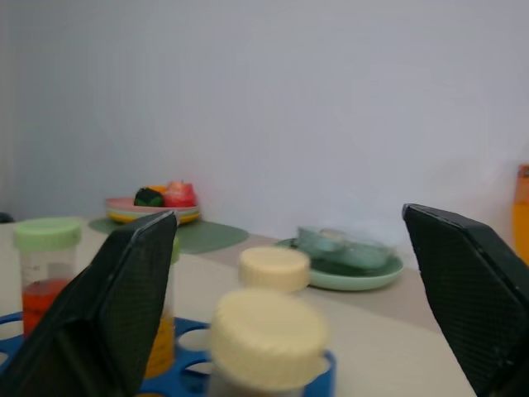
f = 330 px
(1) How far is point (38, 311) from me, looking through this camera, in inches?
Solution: The depth is 7.3 inches.
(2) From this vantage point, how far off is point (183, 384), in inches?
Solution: Around 6.8 inches.
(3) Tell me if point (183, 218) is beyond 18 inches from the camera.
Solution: yes
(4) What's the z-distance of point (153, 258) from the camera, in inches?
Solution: Approximately 3.1 inches.
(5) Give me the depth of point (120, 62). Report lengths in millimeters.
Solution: Point (120, 62) sits about 800 millimeters away.
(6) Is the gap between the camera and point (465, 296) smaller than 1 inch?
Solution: no
